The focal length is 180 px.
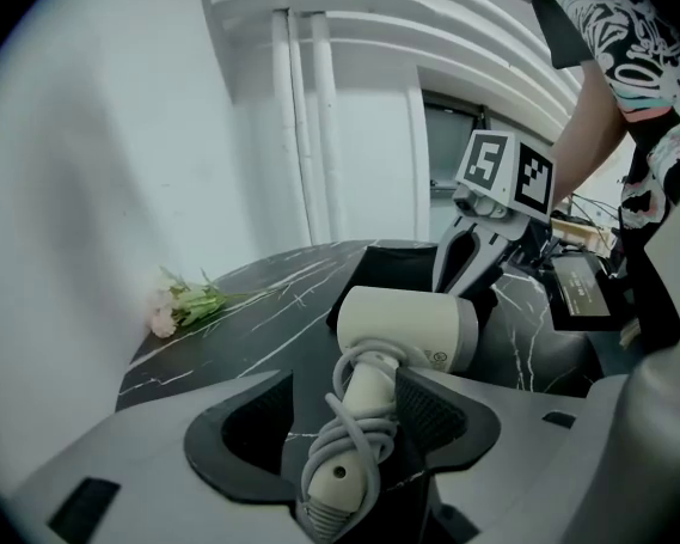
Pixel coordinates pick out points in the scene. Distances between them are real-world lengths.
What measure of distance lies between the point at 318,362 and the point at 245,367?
0.087m

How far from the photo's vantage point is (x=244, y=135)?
78.6cm

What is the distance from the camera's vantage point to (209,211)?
543 millimetres

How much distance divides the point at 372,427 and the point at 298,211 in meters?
0.837

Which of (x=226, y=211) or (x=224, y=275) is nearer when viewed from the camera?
(x=224, y=275)

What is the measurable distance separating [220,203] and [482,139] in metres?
0.801

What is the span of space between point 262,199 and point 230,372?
3.162 feet

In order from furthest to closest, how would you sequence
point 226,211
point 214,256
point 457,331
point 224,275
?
1. point 226,211
2. point 214,256
3. point 224,275
4. point 457,331

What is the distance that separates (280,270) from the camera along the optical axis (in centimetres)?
46.8

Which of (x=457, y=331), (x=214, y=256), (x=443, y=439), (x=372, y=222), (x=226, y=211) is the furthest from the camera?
(x=372, y=222)

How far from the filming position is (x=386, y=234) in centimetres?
112.5

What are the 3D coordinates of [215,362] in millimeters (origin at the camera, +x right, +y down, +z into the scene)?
(-158, 113, 186)

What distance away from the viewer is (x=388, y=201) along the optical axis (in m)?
1.054

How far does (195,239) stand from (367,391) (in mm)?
596

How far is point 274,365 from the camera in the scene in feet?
0.595

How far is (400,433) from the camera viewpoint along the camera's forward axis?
11.3 centimetres

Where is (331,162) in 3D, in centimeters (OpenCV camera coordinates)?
(-3.9, -50.0, 75.6)

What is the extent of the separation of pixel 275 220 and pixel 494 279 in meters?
0.988

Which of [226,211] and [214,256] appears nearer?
[214,256]

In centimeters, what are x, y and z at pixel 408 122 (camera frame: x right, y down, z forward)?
(41.2, -92.6, 90.2)

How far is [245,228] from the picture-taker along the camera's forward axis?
0.861 m

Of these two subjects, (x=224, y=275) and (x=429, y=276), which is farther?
(x=224, y=275)

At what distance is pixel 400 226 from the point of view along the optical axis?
1129mm
